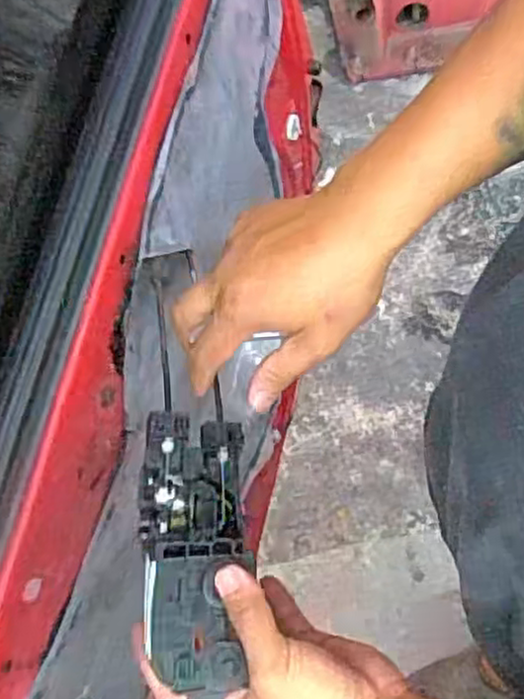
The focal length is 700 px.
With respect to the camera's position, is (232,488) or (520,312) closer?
(520,312)

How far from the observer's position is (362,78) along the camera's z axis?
5.879ft

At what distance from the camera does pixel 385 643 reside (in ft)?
4.063

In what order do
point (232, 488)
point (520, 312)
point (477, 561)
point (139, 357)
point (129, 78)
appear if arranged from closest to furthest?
1. point (520, 312)
2. point (477, 561)
3. point (232, 488)
4. point (139, 357)
5. point (129, 78)

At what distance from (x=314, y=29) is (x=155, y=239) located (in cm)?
161.7

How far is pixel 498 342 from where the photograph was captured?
36.1 cm

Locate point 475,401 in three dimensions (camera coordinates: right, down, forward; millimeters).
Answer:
(119, 29, 376)

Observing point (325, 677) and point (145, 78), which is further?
point (145, 78)

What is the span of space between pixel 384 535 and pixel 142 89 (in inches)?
38.76

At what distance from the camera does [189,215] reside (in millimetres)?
580

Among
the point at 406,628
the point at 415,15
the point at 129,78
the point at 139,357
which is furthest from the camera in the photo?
the point at 415,15

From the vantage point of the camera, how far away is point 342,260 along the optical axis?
40.3 centimetres

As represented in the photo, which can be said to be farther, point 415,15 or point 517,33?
point 415,15

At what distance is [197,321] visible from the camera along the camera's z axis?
0.451 m

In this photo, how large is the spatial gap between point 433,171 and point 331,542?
105.6cm

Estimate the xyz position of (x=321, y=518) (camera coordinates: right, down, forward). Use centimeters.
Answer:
(12.2, 32.6, 136.1)

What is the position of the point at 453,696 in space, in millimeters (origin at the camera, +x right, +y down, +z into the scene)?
(320, 574, 1138)

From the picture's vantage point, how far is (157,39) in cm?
59.7

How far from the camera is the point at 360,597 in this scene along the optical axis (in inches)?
50.34

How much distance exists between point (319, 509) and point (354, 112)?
102.6 centimetres

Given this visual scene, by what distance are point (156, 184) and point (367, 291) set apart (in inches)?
7.15

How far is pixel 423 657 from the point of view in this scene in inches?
47.94

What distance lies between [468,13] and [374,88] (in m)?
0.425
